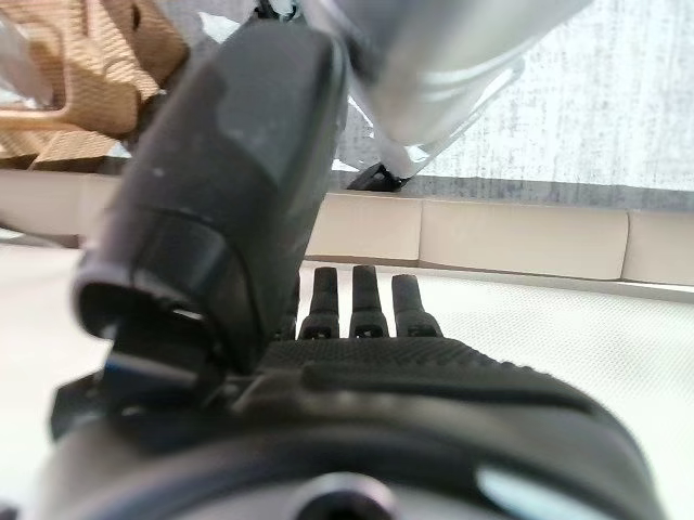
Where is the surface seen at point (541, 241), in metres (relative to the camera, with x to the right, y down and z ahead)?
(0.250, -0.019, 0.372)

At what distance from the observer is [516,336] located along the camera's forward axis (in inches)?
10.52

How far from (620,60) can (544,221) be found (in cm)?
34.5

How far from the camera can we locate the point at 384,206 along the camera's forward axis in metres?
0.38

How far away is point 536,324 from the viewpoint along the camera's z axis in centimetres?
27.4

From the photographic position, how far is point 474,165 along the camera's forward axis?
54.2 cm

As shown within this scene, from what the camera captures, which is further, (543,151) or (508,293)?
(543,151)

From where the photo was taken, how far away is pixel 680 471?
8.34 inches

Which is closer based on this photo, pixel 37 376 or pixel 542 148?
pixel 37 376

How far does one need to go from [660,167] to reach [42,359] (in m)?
0.86

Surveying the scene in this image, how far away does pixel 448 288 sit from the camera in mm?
314

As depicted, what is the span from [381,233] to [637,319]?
0.784 ft

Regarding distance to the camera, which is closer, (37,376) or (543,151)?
(37,376)

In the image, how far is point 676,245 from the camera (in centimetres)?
36.9

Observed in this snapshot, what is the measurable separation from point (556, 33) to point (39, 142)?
2.721 ft

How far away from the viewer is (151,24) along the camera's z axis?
52.6 centimetres

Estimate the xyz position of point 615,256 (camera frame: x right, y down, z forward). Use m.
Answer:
(0.333, -0.002, 0.369)

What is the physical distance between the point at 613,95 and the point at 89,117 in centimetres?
76.2

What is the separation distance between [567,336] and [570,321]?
0.058ft

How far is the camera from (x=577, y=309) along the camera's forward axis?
0.28 meters

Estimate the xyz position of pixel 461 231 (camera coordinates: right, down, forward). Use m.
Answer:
(0.162, -0.031, 0.376)
